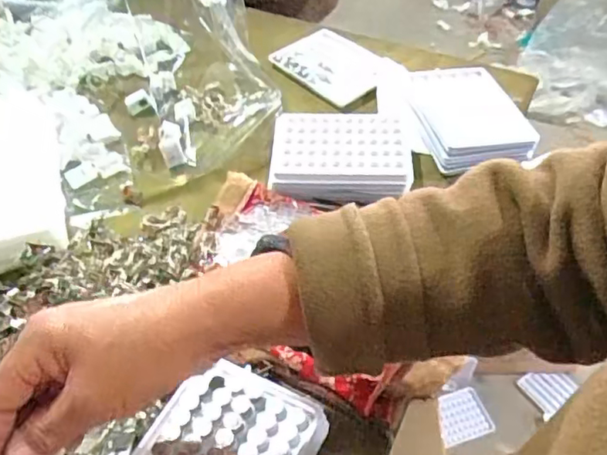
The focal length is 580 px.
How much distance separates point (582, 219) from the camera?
27.8cm

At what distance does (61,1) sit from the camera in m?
0.722

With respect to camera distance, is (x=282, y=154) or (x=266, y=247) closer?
(x=266, y=247)

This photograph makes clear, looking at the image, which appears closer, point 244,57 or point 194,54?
point 244,57

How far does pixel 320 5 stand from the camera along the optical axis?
1.028m

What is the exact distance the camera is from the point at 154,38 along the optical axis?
0.719m

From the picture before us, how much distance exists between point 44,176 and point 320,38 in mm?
362

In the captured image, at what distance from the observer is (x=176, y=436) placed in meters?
0.367

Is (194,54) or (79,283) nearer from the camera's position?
(79,283)

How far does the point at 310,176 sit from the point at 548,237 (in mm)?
266

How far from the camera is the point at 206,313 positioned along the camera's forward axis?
282mm

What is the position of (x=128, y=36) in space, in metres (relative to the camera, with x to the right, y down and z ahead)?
(-0.215, -0.234, 0.715)

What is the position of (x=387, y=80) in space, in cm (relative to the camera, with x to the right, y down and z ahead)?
(9.3, -16.3, 64.5)

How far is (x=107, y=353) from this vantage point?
0.275 metres

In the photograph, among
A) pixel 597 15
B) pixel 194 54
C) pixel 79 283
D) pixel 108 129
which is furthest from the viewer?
pixel 597 15

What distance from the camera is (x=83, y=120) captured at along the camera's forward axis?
60.1 cm

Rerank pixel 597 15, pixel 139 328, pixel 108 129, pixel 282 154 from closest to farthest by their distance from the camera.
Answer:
1. pixel 139 328
2. pixel 282 154
3. pixel 108 129
4. pixel 597 15

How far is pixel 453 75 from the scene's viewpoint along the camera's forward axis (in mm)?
629

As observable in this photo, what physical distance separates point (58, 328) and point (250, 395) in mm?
147

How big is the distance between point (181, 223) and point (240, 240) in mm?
66

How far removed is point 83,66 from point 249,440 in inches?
19.04

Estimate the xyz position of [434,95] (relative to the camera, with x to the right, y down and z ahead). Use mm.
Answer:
(139, -141, 621)

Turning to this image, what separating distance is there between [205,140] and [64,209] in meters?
0.160
